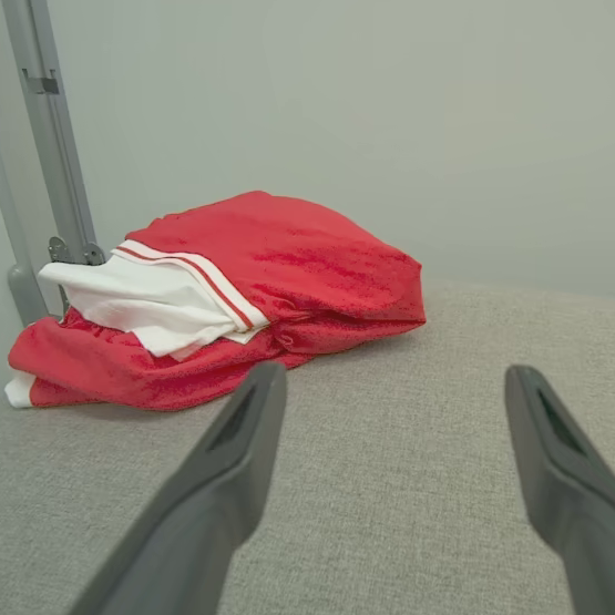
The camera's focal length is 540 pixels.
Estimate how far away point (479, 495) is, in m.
0.259
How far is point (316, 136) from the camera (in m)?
0.751
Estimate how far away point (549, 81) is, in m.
0.659
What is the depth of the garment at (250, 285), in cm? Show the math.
Actual span ≈ 23.7 cm
Opposite edges: (14, 368), (379, 241)
Span in the image = √((379 − 14)² + (368 − 241)²) = 386 px
Depth = focal length × actual span / span in the image = 540 × 23.7 / 386 = 33.2 cm
